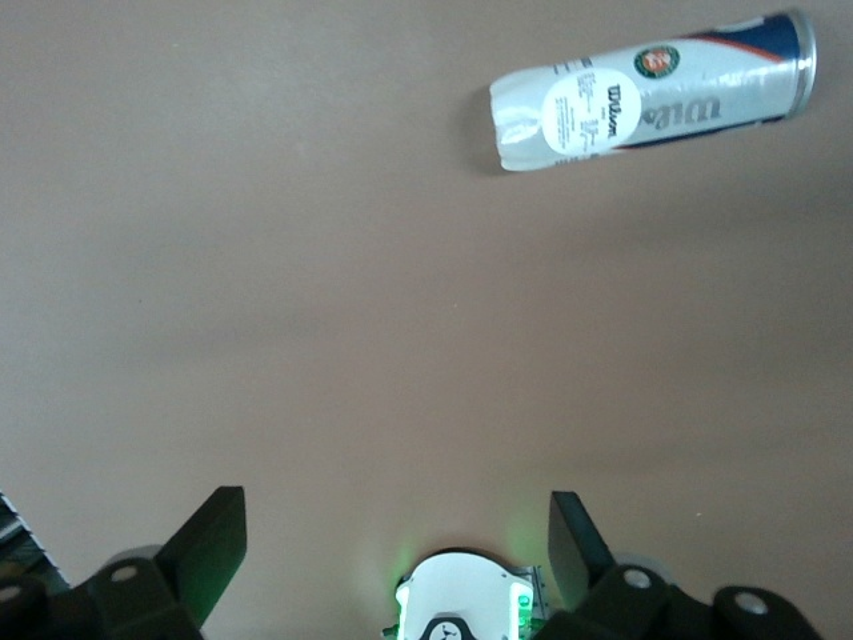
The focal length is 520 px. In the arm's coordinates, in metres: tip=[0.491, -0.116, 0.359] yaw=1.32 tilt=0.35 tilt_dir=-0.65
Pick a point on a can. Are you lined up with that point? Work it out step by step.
Can: pixel (703, 83)
Going straight down, the gripper lands at: (472, 239)
Gap right in the image: about 0.162 m
Gap up in the image: about 0.131 m
Image right, in the arm's axes = (cos(yaw), sin(yaw)) = (cos(1.32), sin(1.32)) = (0.248, 0.969)
Image up, in the arm's axes = (-sin(yaw), cos(yaw)) = (-0.969, 0.248)
Move = gap right * image right + gap up * image up = 0.162 * (0.248, 0.969) + 0.131 * (-0.969, 0.248) = (-0.087, 0.189) m
Target = tip + move = (0.491, -0.116) + (-0.087, 0.189) = (0.404, 0.073) m
Length of the move = sqrt((-0.087)^2 + 0.189^2) = 0.208 m
Lined up (within 0.02 m)? 0.208 >= 0.02, so no
